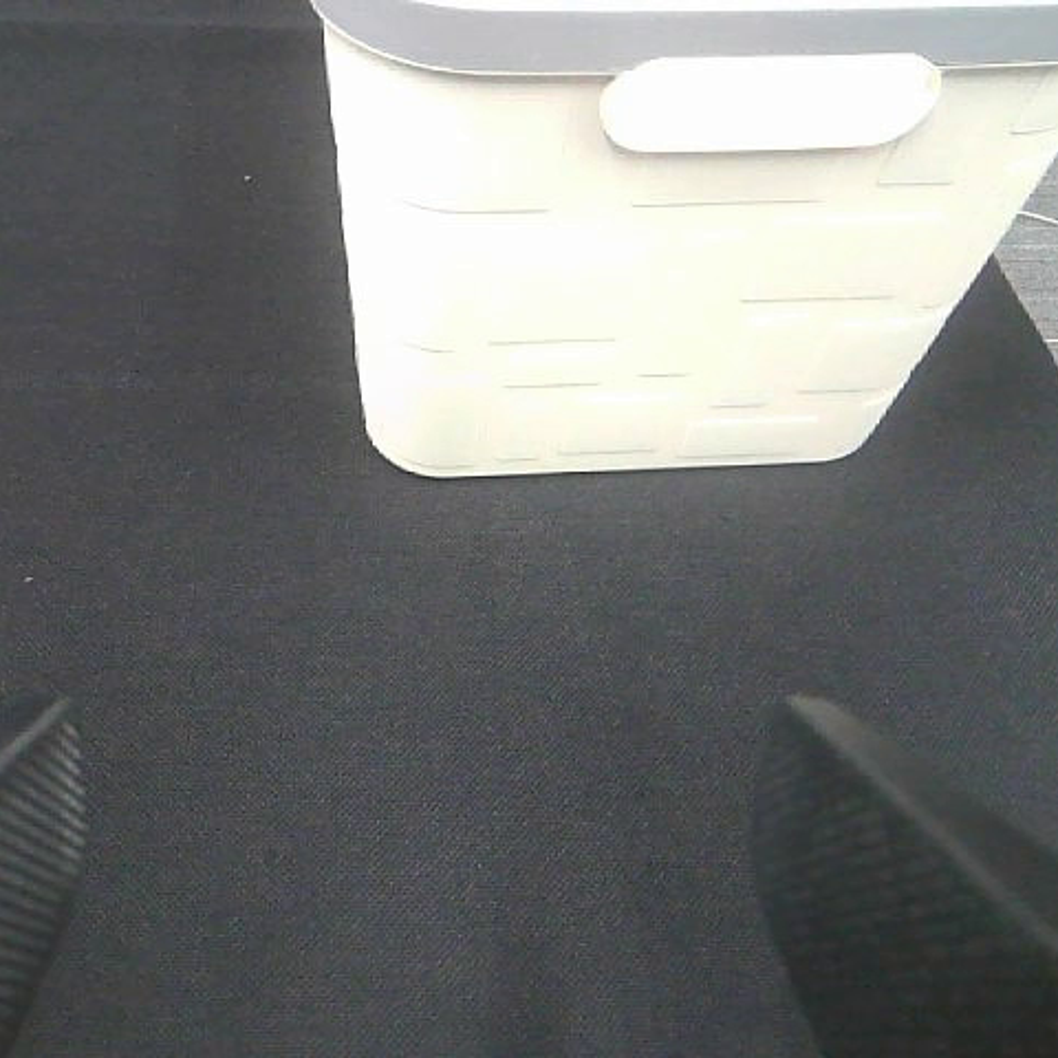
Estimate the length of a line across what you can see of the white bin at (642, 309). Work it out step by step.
Physical size ≈ 20.2 cm
Edges: (344, 239), (999, 239)
Size in the image = 999 − 344 = 655 px
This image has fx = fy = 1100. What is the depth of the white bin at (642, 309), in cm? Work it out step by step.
Distance = focal length × physical size / size in the image = 1100 × 20.2 / 655 = 33.9 cm
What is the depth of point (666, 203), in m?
0.318
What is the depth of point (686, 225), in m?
0.325
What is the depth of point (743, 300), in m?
0.355
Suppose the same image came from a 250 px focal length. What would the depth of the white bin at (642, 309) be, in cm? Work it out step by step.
Distance = focal length × physical size / size in the image = 250 × 20.2 / 655 = 7.7 cm
